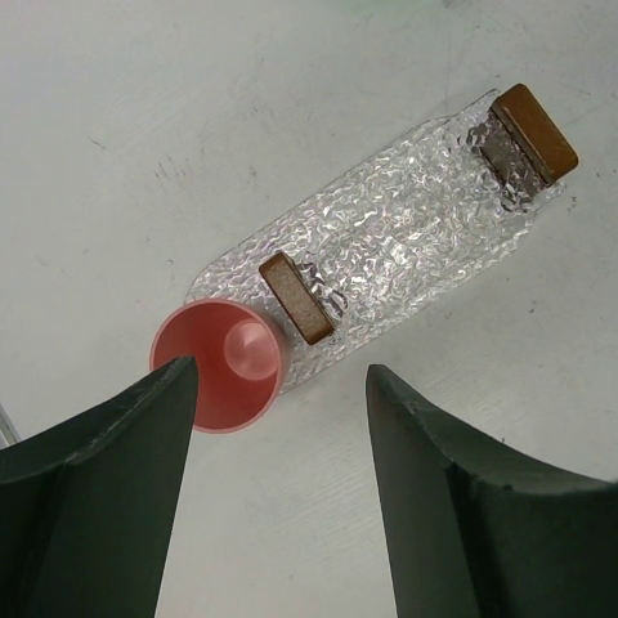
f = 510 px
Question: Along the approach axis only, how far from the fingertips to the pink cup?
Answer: Approx. 14.4 centimeters

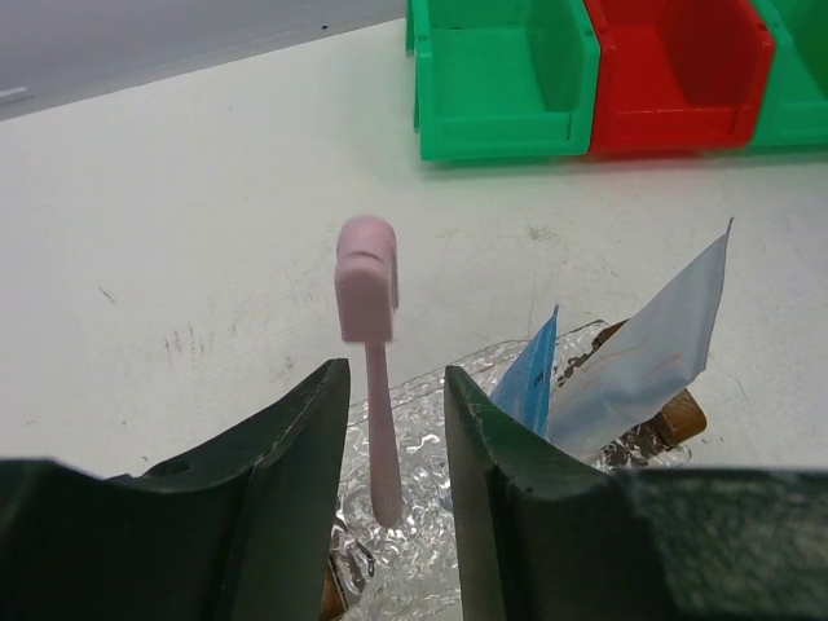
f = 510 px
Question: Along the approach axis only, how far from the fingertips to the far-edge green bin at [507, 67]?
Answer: Approx. 35.7 centimeters

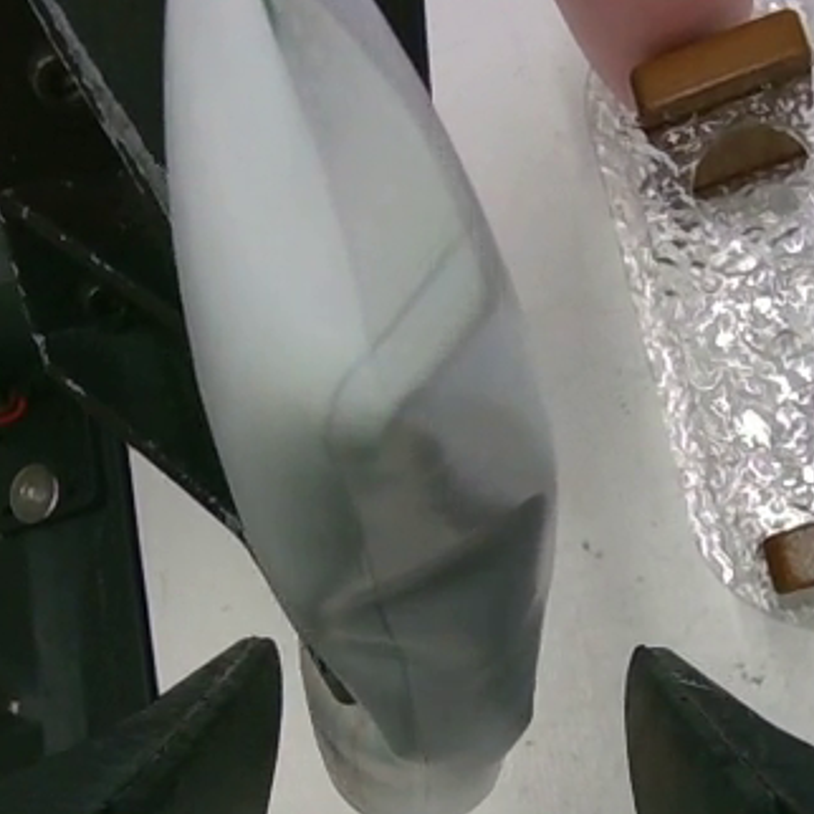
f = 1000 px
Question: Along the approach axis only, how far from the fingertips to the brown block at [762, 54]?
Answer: Approx. 25.6 centimeters

